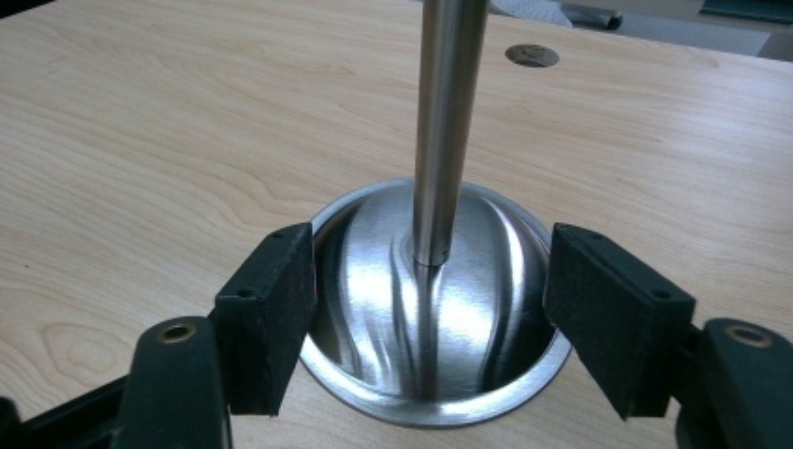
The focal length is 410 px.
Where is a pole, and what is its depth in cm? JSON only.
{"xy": [447, 113], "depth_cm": 13.2}
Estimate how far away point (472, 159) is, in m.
0.271
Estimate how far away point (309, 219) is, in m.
0.235
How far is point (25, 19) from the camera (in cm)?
44.1
